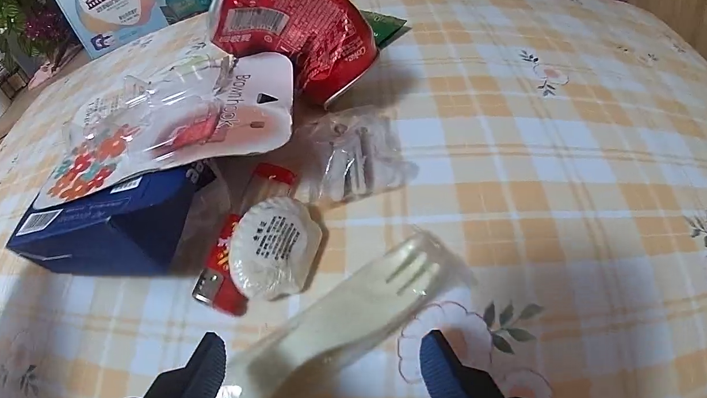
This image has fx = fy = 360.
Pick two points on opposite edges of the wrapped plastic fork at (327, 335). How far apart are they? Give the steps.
True span ≈ 3.0 cm
Endpoints: (309, 305), (347, 366)
Span in the image = √((347 - 309)² + (366 - 305)²) = 72 px
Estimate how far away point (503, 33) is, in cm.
25.2
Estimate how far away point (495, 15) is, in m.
0.276
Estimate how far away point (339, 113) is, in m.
0.219
